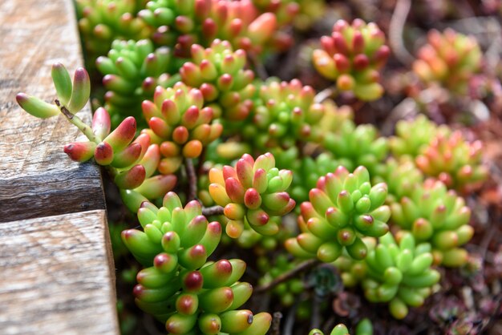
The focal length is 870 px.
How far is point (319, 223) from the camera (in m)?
0.30
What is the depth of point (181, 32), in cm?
35.0
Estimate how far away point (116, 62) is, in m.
0.33
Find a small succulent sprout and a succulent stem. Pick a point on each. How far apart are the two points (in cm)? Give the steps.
Small succulent sprout: pixel (341, 216), depth ≈ 29.9 cm
Succulent stem: pixel (287, 276), depth ≈ 32.7 cm
Gap across the image ≈ 2.9 cm
Depth gap = 32.7 − 29.9 = 2.8 cm
Total distance = √(gap across the image² + depth gap²) = √(2.9² + 2.8²) = 4.0 cm
